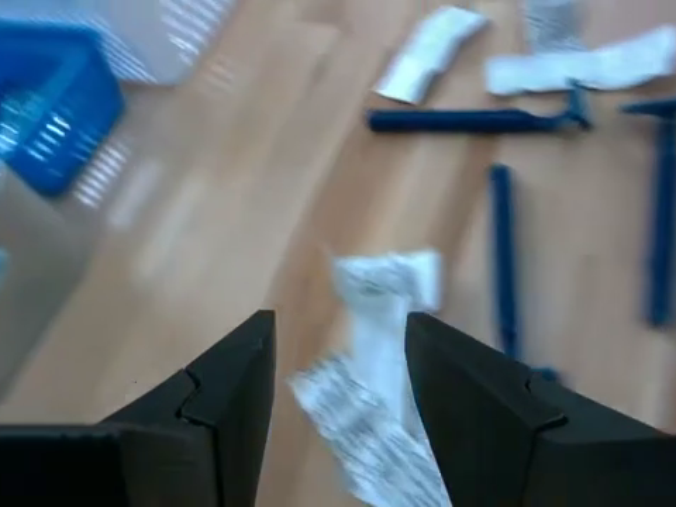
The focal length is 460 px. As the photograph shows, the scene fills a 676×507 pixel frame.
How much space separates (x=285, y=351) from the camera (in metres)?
0.221

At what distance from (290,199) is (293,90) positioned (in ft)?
0.288

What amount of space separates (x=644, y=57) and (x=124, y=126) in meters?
0.324

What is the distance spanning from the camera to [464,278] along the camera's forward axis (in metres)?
0.221

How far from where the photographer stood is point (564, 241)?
220 millimetres

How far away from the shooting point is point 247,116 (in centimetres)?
30.3

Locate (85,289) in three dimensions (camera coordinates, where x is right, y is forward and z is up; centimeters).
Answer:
(-15.3, 26.2, -2.2)

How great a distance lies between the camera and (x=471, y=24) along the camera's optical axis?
29.2cm

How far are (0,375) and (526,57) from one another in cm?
35.0

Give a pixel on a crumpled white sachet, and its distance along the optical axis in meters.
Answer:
(378, 331), 0.206 meters

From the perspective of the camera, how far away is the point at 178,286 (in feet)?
0.822

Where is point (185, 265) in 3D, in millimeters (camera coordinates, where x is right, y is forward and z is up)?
(-88, 256, -7)

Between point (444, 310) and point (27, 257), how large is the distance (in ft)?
0.713

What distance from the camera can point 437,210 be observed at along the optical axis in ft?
0.790

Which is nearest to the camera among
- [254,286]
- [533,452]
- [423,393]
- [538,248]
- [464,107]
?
[533,452]

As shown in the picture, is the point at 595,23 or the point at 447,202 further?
the point at 595,23

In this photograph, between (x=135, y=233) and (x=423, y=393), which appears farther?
(x=135, y=233)

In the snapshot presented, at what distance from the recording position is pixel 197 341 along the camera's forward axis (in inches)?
9.14
